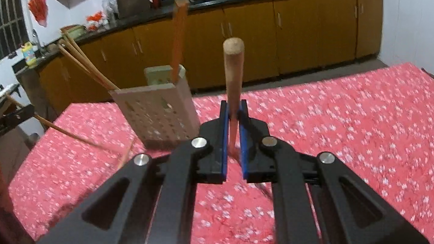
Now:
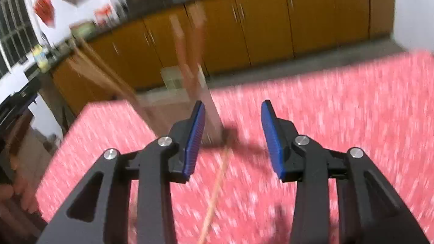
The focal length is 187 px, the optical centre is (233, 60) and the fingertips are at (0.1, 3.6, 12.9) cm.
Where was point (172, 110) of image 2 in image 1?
[152, 105]
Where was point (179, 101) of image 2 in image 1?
[159, 94]
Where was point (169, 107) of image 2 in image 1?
[148, 101]
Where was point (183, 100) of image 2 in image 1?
[162, 93]
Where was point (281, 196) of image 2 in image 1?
[258, 197]
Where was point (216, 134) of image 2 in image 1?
[194, 133]
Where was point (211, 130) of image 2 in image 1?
[189, 129]
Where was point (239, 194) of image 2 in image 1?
[212, 194]
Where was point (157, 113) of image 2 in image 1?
[137, 107]
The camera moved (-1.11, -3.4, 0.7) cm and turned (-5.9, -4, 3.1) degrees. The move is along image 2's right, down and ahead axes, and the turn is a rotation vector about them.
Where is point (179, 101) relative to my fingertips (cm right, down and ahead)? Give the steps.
In image 1: (159, 94)
Lens distortion: small
With the camera's turn undone = (159, 94) rotated by (5.9, 4, -3.1) degrees = (176, 77)
Disparity in y = 77 - 101 = -24 px
Pixels from centre = 77 - 60 = 17 px
Depth = (focal length * move down - pixels from centre * move ahead) / disparity = (187 * (-3.4) - 17 * 0.7) / (-24) = (-635.8 - 11.9) / (-24) = -647.7 / (-24) = 27.0 cm
Right of the camera ≈ -8.1 cm
Down from the camera ≈ 6.2 cm
From the fingertips = (right, down, depth) - fingertips = (-8.1, 6.2, 27.0) - (0.1, 3.6, 12.9) = (-8.2, 2.6, 14.1) cm
Would closing now pinch that exact spot? no
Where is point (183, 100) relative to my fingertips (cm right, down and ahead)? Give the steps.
In image 1: (162, 93)
Lens distortion: small
With the camera's turn undone = (162, 93) rotated by (5.9, 4, -3.1) degrees = (179, 76)
Disparity in y = 76 - 100 = -24 px
Pixels from centre = 76 - 60 = 16 px
Depth = (focal length * move down - pixels from centre * move ahead) / disparity = (187 * (-3.4) - 16 * 0.7) / (-24) = (-635.8 - 11.2) / (-24) = -647 / (-24) = 27.0 cm
Right of the camera ≈ -7.6 cm
Down from the camera ≈ 6.0 cm
From the fingertips = (right, down, depth) - fingertips = (-7.6, 6.0, 27.0) - (0.1, 3.6, 12.9) = (-7.7, 2.4, 14.1) cm
Would closing now pinch that exact spot? no
